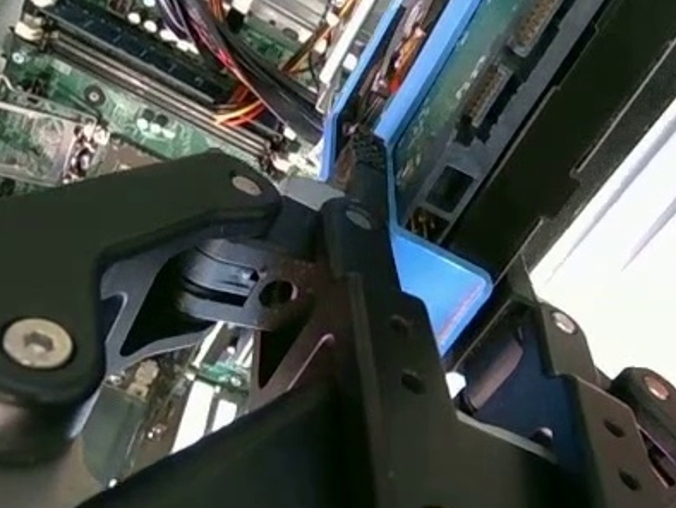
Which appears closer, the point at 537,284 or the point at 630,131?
the point at 630,131

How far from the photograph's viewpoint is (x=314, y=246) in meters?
0.11

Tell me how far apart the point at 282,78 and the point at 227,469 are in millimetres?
273

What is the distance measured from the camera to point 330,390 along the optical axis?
0.270 ft

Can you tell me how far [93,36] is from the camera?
0.36 m

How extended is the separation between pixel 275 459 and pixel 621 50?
9.2 cm

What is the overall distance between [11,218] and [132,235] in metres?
0.01

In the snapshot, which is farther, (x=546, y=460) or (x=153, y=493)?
(x=546, y=460)

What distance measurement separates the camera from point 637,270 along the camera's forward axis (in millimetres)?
458

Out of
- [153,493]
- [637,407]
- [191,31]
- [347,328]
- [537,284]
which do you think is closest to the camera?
[153,493]

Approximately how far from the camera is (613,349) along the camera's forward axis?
492 mm

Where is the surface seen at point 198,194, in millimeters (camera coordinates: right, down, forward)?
(-20, -9, 100)

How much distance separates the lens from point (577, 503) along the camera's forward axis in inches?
3.11

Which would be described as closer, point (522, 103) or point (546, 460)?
point (546, 460)

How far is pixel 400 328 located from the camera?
0.09 meters

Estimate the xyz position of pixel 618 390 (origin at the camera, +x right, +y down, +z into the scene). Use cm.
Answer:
(4.7, 2.3, 11.2)

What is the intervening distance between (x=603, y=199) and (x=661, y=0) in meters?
0.34

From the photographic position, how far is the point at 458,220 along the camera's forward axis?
0.448 feet

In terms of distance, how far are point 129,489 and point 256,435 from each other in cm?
1.5

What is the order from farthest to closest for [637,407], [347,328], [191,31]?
[191,31], [637,407], [347,328]

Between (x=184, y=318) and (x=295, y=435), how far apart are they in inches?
1.49

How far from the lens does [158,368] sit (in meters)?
0.47

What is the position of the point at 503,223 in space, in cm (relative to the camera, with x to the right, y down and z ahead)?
(3.3, -0.6, 13.3)
